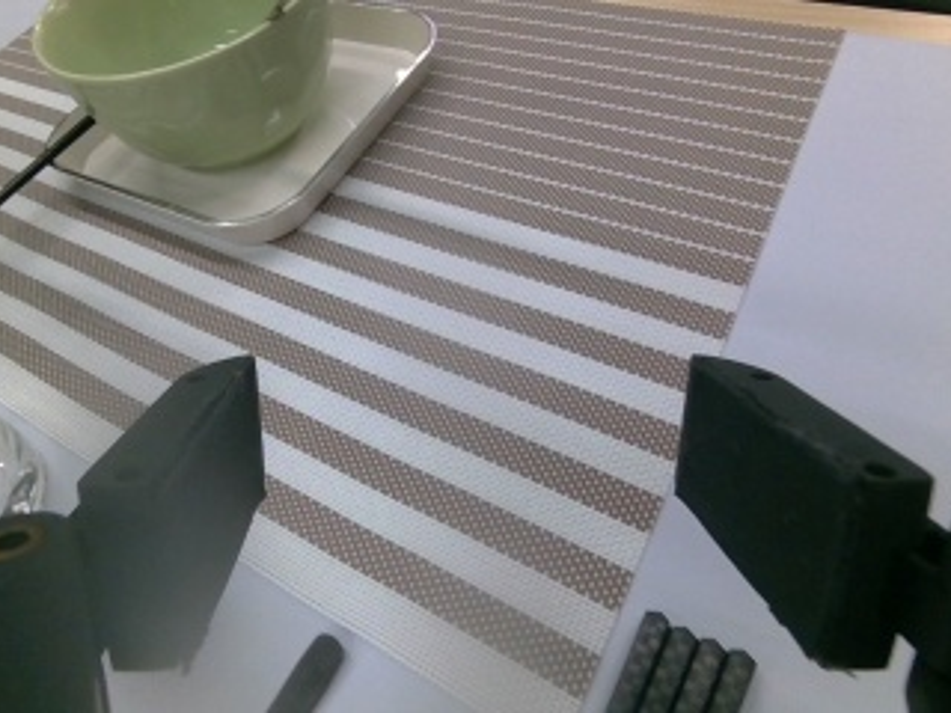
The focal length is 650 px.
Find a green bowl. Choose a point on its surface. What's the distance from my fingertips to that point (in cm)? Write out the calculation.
Where the fingertips would meet: at (465, 403), depth ≈ 11.2 cm
Green bowl: at (191, 72), depth ≈ 22.1 cm
Forward = object depth − fingertip depth = 22.1 − 11.2 = 10.9 cm
Right of the fingertips ≈ -8.5 cm
Down from the fingertips ≈ -10.6 cm
Straight-line distance = √(forward² + right² + down²) = √(10.9² + (-8.5)² + (-10.6)²) = 17.4 cm
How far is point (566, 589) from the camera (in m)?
0.168
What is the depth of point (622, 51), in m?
0.291
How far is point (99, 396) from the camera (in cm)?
23.2
